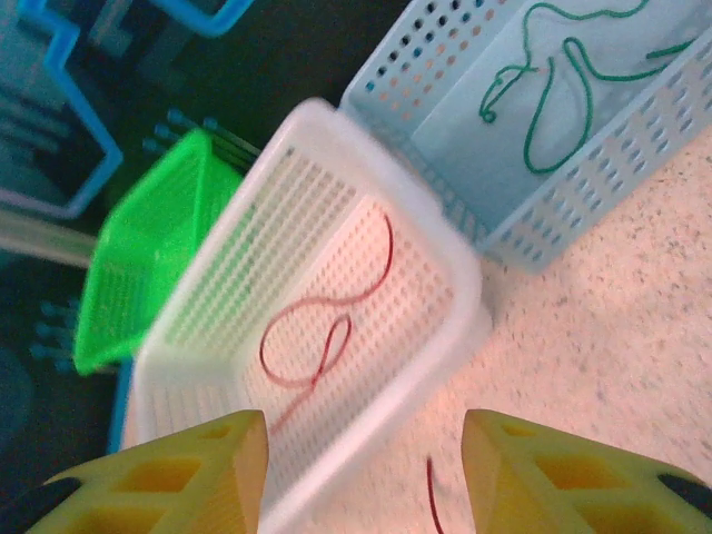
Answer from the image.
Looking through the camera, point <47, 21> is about 42.8 cm away.
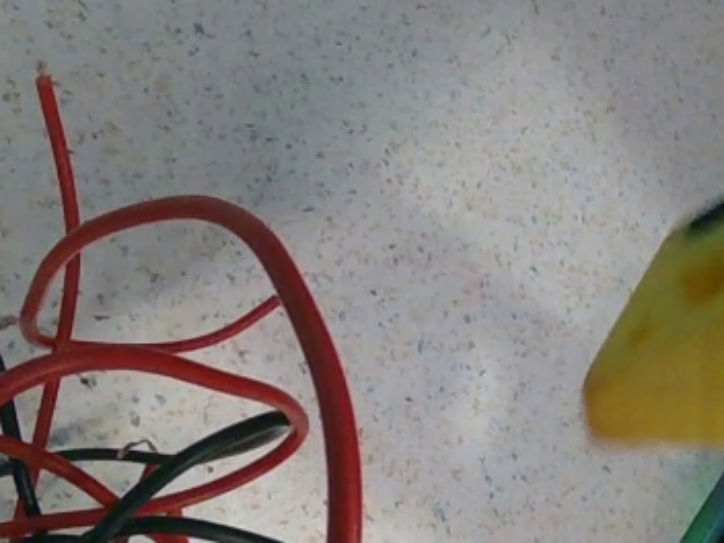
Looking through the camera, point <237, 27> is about 27.9 cm away.
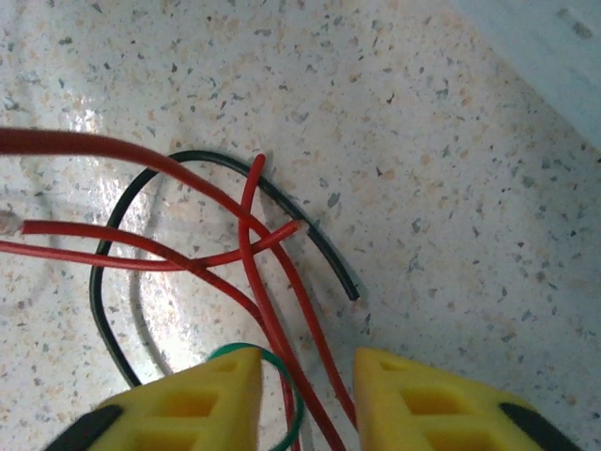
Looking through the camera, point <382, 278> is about 11.4 cm away.
